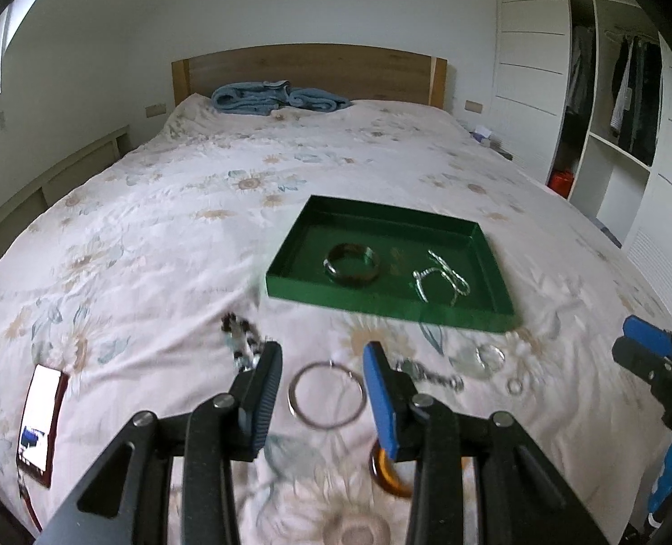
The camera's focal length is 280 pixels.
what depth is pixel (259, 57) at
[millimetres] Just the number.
1293

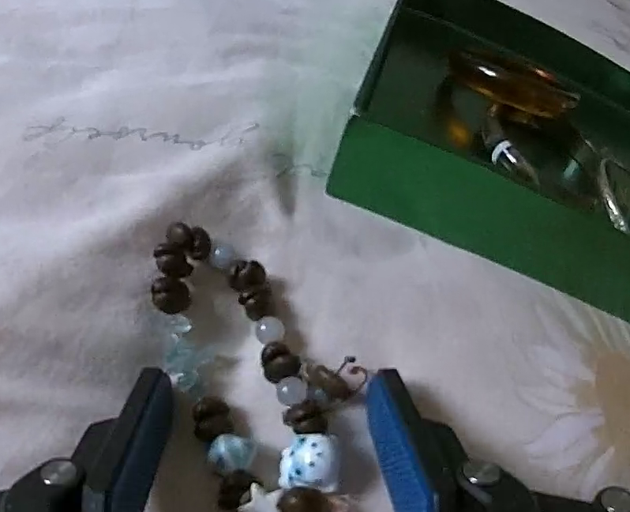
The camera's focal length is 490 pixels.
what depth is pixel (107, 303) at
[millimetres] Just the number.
116

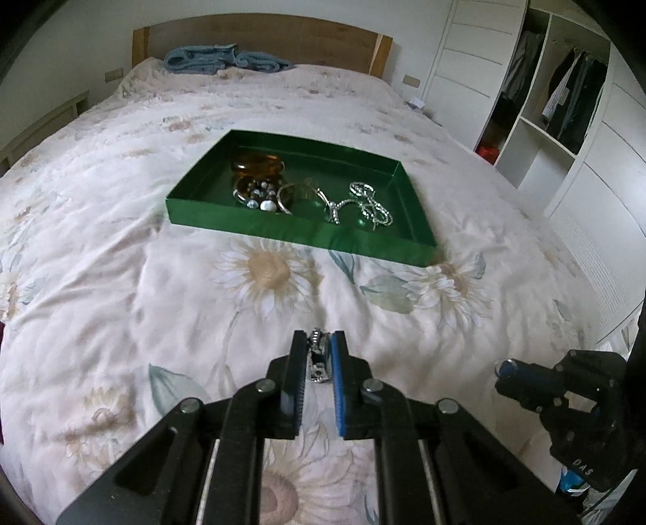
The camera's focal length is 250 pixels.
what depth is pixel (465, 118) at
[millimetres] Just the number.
1324

